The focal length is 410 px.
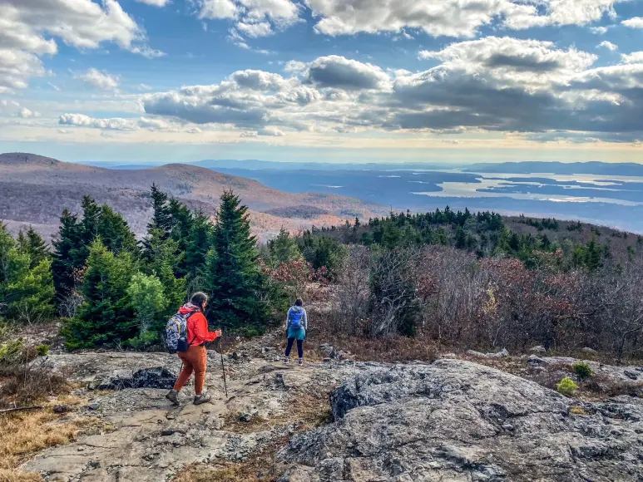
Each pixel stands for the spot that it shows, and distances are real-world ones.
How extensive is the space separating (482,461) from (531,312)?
748 inches

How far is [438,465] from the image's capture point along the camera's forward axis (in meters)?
5.26

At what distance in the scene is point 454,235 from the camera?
64062 millimetres

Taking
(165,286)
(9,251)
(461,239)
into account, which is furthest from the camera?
(461,239)

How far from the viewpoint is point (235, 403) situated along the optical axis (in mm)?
9109

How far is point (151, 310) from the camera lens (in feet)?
55.9

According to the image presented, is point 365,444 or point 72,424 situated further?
point 72,424

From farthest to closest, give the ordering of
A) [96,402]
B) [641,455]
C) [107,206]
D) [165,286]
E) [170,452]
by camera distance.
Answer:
[107,206] → [165,286] → [96,402] → [170,452] → [641,455]

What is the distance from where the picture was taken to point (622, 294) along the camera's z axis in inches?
857

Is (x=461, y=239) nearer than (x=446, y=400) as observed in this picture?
No

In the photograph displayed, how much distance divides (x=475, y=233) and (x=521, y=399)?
71.0 meters

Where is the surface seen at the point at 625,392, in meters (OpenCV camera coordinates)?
(8.00, 3.99, 10.75)

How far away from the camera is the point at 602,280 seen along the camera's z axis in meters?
25.0

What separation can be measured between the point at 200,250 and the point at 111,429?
20.2 m

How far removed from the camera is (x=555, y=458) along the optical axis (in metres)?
5.31

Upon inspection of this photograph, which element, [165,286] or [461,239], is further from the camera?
[461,239]

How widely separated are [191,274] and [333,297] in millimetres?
9740

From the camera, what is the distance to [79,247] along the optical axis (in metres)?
29.6

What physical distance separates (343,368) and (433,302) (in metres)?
14.5

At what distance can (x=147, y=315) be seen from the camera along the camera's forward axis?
55.5ft

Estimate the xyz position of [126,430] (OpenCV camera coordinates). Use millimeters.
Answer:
(-3643, 3557, 7660)

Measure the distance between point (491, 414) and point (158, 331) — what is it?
1499 cm

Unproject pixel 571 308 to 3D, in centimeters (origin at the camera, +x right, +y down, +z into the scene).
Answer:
(1302, 352, 2128)
